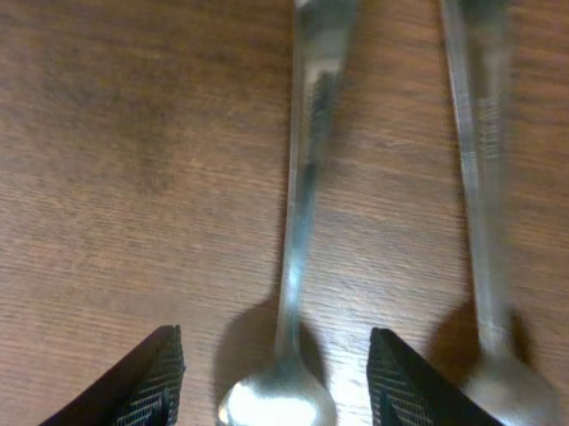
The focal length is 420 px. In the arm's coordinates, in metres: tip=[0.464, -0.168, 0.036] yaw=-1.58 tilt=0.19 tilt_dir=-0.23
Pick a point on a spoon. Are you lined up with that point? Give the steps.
Spoon: at (281, 398)
Spot straight below the gripper: (265, 270)
Offset right in the image ≈ 0.004 m
Offset up in the image ≈ -0.037 m
Image right, in the arm's axes = (cos(yaw), sin(yaw)) = (cos(-1.58), sin(-1.58)) = (-0.009, -1.000)
Image up, in the arm's axes = (-sin(yaw), cos(yaw)) = (1.000, -0.009)
Move = offset right × image right + offset up × image up = 0.004 × (-0.009, -1.000) + (-0.037) × (1.000, -0.009) = (-0.037, -0.004) m
Goal = tip + move = (0.464, -0.168) + (-0.037, -0.004) = (0.427, -0.172) m
Distance to move = √((-0.037)² + (-0.004)²) = 0.037 m
Lined up (within 0.02 m)? 0.037 ≥ 0.02, so no
